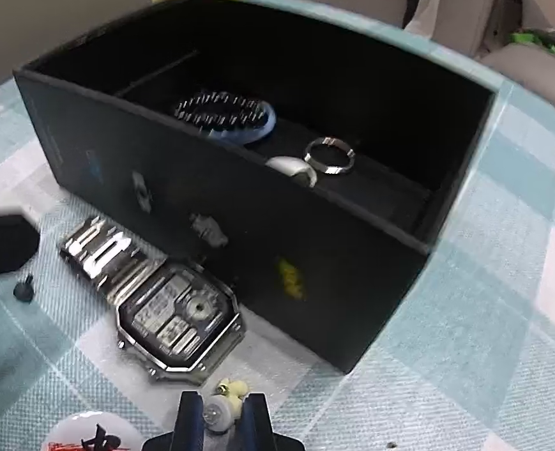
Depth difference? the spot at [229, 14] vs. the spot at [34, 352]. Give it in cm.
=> 7
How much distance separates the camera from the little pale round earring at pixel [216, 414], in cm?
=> 11
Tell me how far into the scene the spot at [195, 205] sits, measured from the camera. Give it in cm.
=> 12
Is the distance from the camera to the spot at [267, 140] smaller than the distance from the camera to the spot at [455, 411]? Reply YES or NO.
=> NO
